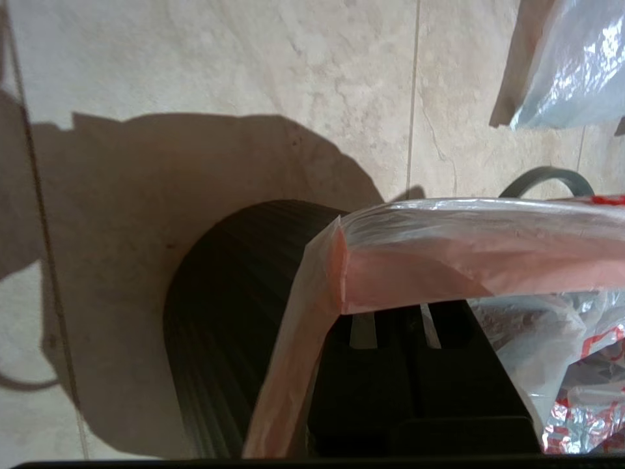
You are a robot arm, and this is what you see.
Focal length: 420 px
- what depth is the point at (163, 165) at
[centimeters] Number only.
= 31.4
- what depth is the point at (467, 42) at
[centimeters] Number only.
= 41.0
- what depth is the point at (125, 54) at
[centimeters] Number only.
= 28.8
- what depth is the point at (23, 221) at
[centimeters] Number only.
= 28.6
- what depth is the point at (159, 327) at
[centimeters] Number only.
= 34.6
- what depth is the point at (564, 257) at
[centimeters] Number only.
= 11.1
